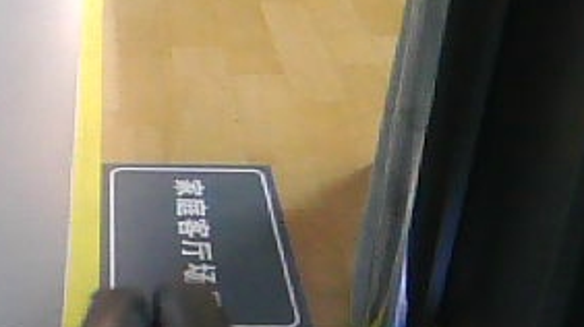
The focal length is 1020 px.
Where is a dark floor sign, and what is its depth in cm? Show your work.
Position in the image: (197, 224)
Opposite edges: (104, 247), (290, 250)
Apparent span = sqrt((290 - 104)^2 + (250 - 247)^2) = 186 px
True span: about 29.8 cm
Depth = focal length * true span / apparent span = 1020 * 29.8 / 186 = 163.4 cm
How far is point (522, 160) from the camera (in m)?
1.144
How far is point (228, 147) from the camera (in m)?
1.920
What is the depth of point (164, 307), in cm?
11.2
